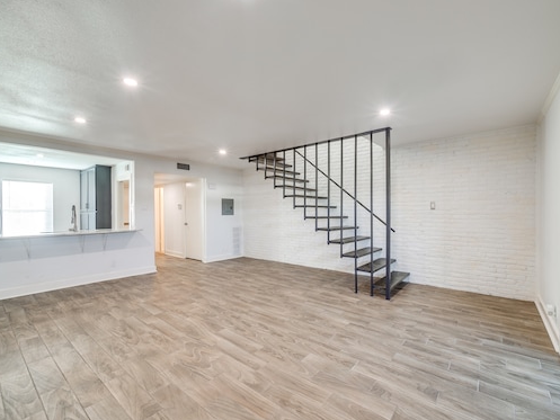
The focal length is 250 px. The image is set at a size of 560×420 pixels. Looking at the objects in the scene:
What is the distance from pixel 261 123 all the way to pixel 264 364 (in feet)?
10.1

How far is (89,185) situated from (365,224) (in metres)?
7.34

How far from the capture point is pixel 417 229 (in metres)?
4.38

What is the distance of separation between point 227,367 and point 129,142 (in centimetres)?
448

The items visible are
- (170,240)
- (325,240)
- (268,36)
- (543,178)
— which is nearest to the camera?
(268,36)

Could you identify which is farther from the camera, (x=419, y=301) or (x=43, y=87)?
(x=419, y=301)

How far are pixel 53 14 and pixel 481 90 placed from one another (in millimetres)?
3646

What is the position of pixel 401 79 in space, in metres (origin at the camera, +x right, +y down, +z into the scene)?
(1.21, -1.27, 2.36)

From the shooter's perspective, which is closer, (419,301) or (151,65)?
(151,65)

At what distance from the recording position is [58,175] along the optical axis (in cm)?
816

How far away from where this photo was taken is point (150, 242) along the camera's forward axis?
6146 mm

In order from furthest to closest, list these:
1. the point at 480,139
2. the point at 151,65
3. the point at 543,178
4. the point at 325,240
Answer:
the point at 325,240
the point at 480,139
the point at 543,178
the point at 151,65

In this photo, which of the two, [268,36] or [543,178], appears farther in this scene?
[543,178]

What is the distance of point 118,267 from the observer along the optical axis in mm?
5703

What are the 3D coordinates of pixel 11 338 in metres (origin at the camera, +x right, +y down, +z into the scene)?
(-2.82, 1.38, 3.04)

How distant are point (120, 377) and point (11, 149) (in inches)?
210

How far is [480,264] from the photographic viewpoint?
146 inches

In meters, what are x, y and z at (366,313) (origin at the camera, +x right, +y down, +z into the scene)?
(1.17, 1.37, 3.19)

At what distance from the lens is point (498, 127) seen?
3.53 metres

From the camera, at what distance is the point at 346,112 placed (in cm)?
326

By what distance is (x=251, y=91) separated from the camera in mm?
2802

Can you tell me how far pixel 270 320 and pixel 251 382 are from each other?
45.4 inches

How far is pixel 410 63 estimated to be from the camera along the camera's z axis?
2093 mm
